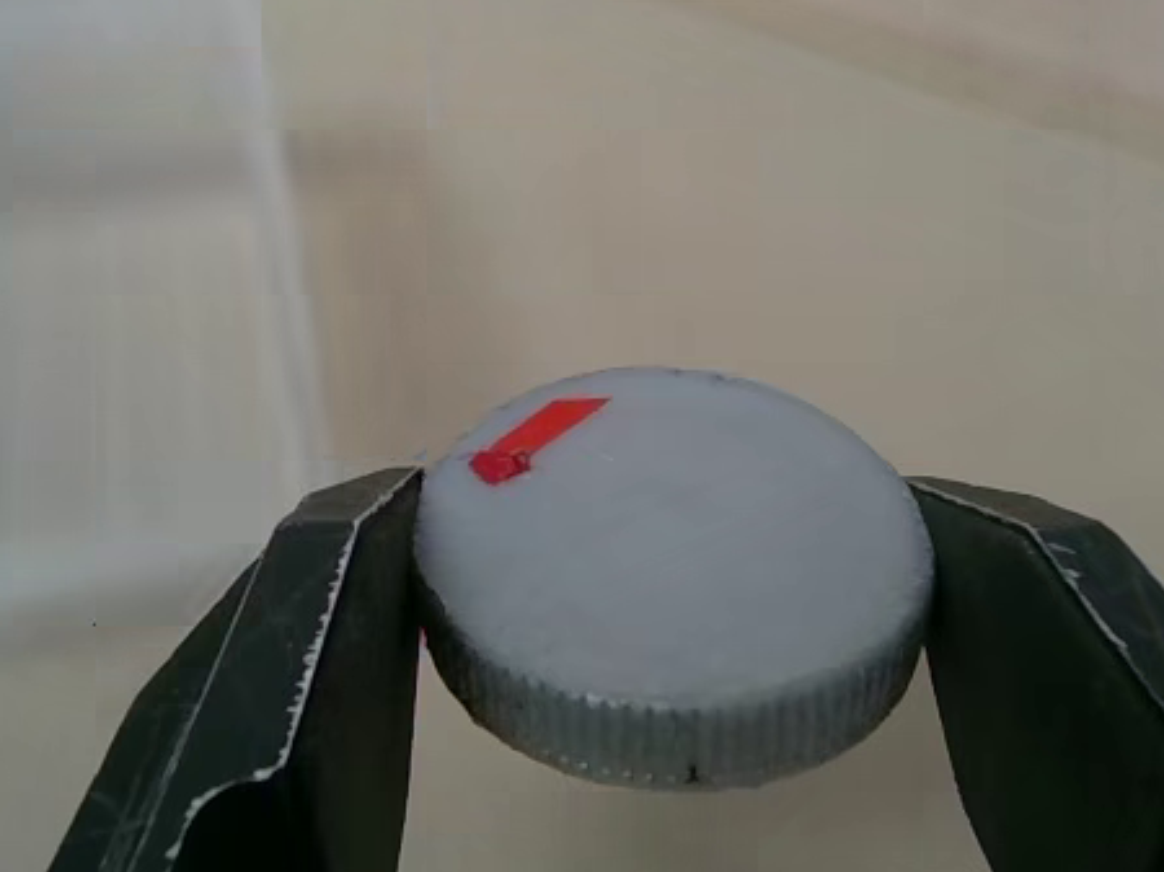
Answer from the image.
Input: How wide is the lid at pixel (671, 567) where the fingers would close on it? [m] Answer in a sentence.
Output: To grasp the lid at pixel (671, 567), the gripper must open about 0.043 m.
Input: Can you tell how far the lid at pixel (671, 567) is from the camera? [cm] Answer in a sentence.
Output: The lid at pixel (671, 567) lies at roughly 8.7 cm from the camera.
